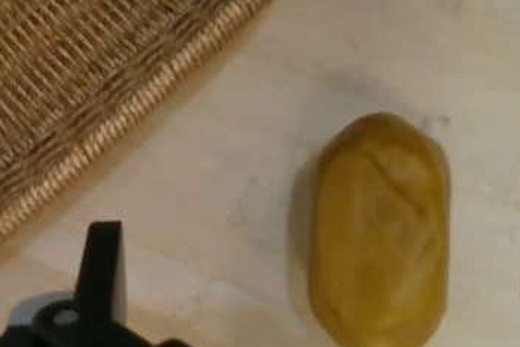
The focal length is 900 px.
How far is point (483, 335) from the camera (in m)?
0.36
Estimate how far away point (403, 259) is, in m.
0.32
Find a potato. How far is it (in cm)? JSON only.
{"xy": [380, 234], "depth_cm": 32.4}
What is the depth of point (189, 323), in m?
0.38
